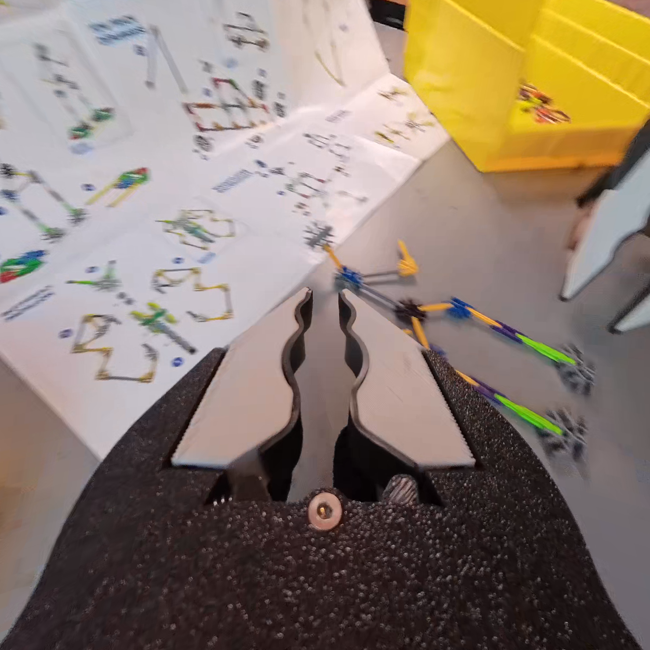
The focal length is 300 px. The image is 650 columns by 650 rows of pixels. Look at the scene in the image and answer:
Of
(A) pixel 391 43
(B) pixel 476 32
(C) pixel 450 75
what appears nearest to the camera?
(B) pixel 476 32

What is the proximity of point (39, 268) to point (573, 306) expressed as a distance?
0.403 m

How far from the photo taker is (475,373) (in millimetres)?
195

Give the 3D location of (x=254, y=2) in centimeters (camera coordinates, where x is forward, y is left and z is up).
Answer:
(28.7, 6.7, 31.3)

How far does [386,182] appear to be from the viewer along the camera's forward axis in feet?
1.002

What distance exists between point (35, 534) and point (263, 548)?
0.548 feet

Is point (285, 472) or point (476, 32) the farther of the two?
point (476, 32)

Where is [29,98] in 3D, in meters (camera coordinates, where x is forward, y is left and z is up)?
(0.218, 0.214, 0.164)

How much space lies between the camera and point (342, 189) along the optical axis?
29.5 centimetres

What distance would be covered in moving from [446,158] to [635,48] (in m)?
0.241

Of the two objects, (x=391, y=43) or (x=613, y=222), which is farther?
(x=391, y=43)

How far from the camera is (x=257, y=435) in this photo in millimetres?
70

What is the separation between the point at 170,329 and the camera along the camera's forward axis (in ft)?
0.662

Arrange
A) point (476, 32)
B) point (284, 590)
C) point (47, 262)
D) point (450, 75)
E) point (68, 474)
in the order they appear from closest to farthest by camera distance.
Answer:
point (284, 590) → point (68, 474) → point (47, 262) → point (476, 32) → point (450, 75)

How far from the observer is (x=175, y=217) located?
25.8 cm

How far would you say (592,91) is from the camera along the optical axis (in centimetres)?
36.4

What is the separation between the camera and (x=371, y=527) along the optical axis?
1.96 inches

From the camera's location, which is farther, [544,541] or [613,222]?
[613,222]

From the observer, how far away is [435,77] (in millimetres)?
368

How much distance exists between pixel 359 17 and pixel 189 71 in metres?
0.277

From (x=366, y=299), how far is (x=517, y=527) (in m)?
0.180

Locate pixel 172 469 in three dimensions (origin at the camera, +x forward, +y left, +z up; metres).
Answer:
(0.063, 0.032, -0.031)

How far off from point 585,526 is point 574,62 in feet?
1.763
